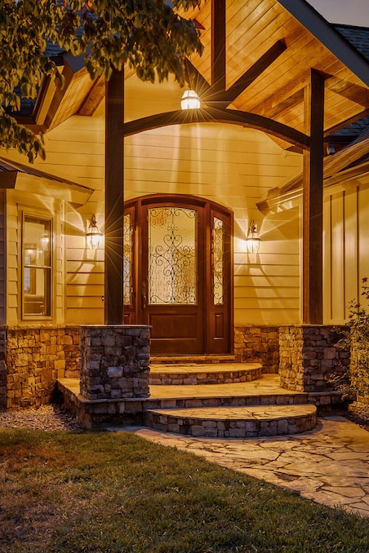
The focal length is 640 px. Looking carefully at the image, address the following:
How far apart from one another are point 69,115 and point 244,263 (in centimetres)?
394

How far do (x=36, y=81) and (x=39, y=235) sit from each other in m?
4.90

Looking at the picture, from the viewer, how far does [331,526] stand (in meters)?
4.19

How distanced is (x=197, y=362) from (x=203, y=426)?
3155 mm

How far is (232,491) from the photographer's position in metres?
4.95

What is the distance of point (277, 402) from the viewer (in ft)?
27.6

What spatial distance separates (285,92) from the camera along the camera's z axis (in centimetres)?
1001

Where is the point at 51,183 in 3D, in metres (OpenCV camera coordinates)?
(-1.95, -1.38, 9.41)

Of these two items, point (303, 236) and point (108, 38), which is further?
point (303, 236)

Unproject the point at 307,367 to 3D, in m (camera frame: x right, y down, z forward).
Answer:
(1.63, 1.21, 8.56)

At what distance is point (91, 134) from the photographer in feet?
35.3

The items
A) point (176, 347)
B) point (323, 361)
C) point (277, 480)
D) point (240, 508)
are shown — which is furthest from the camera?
point (176, 347)

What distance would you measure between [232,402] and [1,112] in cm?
474

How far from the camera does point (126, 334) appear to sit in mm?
7743

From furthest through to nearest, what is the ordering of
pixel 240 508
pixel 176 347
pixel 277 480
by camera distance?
1. pixel 176 347
2. pixel 277 480
3. pixel 240 508

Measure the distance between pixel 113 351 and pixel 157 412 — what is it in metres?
0.91

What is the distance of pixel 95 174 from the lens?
10.8 m

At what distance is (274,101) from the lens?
10415 mm

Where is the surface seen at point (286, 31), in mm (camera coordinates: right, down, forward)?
(1370, -3283, 8589)

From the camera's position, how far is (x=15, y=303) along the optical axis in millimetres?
9395

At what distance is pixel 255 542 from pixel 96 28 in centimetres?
395

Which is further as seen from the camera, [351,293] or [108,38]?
[351,293]
